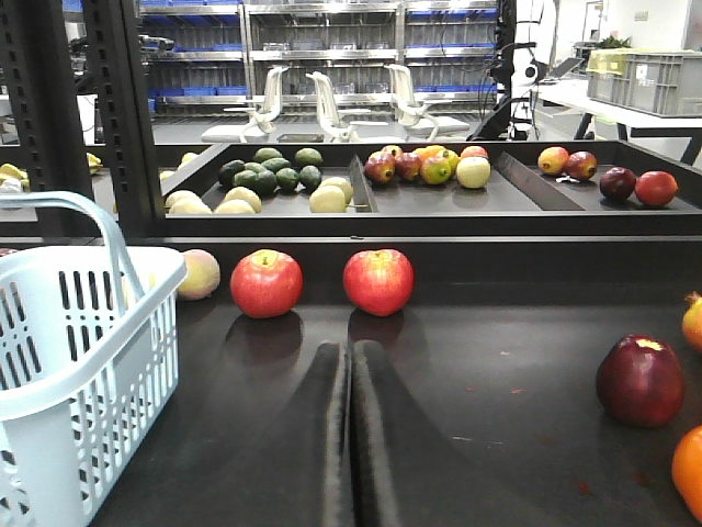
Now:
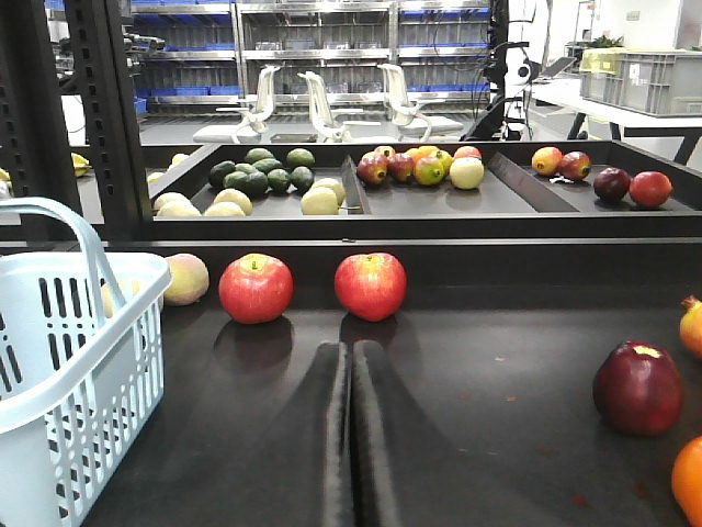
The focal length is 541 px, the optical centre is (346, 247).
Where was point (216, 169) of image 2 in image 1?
[226, 168]
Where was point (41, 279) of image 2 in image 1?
[60, 272]
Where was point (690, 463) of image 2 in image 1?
[690, 452]
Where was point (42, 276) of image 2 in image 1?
[61, 269]
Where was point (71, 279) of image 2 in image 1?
[90, 272]
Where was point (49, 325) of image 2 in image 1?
[68, 317]
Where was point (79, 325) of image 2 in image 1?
[96, 317]
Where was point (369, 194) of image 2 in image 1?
[376, 193]
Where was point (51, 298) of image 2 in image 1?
[69, 290]
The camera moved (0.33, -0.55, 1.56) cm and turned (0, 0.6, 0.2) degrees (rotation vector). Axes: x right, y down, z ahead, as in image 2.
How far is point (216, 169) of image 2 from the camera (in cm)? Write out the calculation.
Same point in image 1: (226, 168)
Lens distortion: small
With the camera's turn undone = (226, 168) rotated by (0, -0.6, -0.2) degrees = (220, 168)
Parallax in x = 220 − 216 = 4 px, too small to triangulate
Depth by eye ≈ 135.3 cm
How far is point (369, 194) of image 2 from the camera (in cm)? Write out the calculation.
Same point in image 1: (376, 193)
Lens distortion: small
With the camera's turn undone = (376, 193) rotated by (0, -0.6, -0.2) degrees = (370, 193)
Parallax in x = 370 − 369 = 1 px, too small to triangulate
Depth by eye ≈ 131.8 cm
